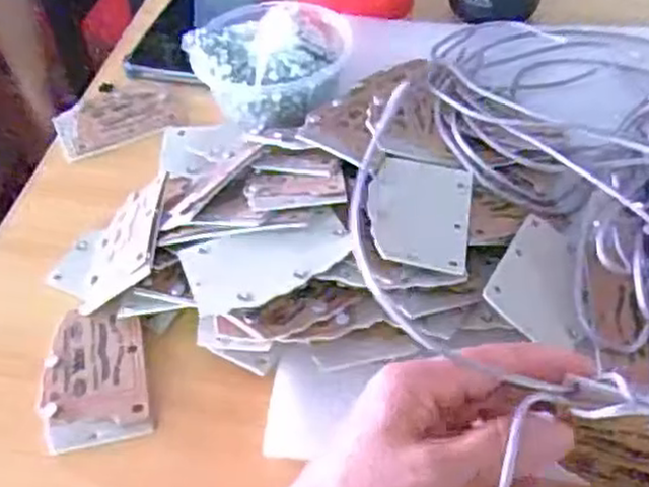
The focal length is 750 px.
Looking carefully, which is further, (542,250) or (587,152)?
(587,152)

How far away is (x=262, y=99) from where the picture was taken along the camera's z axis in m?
0.50

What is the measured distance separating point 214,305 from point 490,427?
5.97 inches

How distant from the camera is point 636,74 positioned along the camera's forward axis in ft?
1.75

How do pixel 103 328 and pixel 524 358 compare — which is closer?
pixel 524 358

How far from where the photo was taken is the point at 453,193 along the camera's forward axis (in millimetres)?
425

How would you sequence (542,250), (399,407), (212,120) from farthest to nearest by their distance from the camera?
(212,120)
(542,250)
(399,407)

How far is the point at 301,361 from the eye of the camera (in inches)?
15.08

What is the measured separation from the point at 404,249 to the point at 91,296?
0.18 meters

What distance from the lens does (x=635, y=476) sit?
0.31 metres

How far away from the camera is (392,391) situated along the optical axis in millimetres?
292

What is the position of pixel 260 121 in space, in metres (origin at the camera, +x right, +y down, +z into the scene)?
(-0.043, -0.082, 0.506)

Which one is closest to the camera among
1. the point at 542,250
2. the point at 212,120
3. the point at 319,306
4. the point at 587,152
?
the point at 319,306

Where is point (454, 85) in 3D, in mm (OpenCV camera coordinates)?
(88, -107, 512)

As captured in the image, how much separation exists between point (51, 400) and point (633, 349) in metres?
0.30

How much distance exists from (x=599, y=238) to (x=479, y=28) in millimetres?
243

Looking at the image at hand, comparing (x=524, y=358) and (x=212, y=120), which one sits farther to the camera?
(x=212, y=120)

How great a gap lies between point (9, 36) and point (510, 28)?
3.685ft

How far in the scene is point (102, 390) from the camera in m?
0.39

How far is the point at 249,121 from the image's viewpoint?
51.0 cm

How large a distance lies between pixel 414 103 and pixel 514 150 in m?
0.07

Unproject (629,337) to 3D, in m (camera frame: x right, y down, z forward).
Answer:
(0.154, 0.048, 0.383)

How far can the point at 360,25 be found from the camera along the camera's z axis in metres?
0.55
